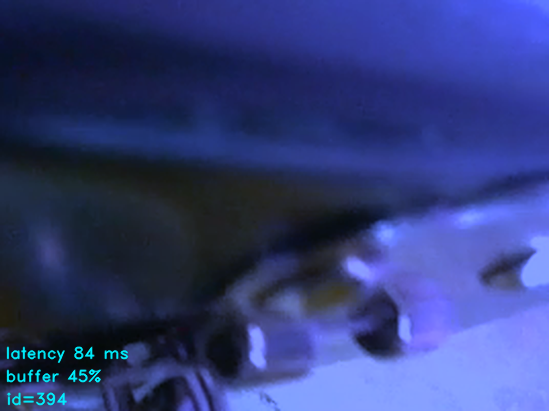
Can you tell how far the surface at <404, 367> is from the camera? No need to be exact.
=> Depth: 0.16 m.
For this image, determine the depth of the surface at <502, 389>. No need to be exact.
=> It's about 0.18 m away.
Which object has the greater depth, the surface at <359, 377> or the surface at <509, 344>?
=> It would be the surface at <509, 344>.
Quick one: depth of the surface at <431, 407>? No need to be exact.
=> Looks like 0.16 m.
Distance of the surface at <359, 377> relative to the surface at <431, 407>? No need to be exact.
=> Estimated: 0.02 m.
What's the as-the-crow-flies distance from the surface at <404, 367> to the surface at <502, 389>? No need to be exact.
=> They're about 0.03 m apart.
